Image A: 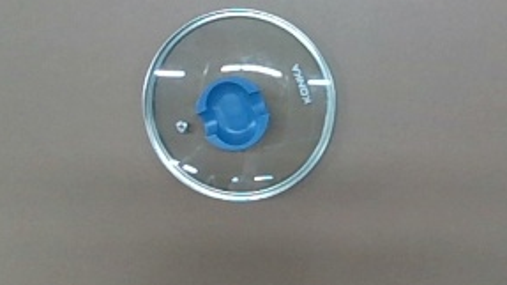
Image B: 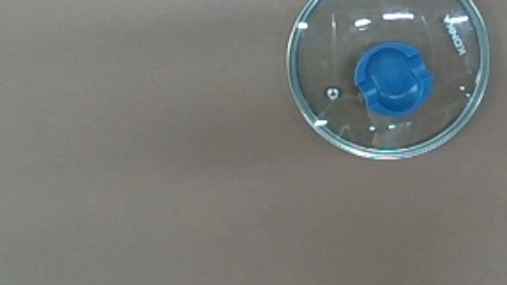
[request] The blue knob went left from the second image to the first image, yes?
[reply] Yes
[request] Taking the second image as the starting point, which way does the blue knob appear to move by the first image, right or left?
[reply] Left
